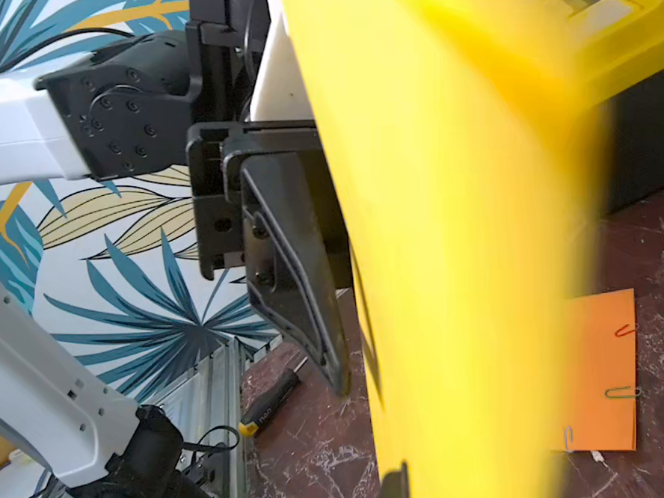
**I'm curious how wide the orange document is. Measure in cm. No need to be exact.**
5 centimeters

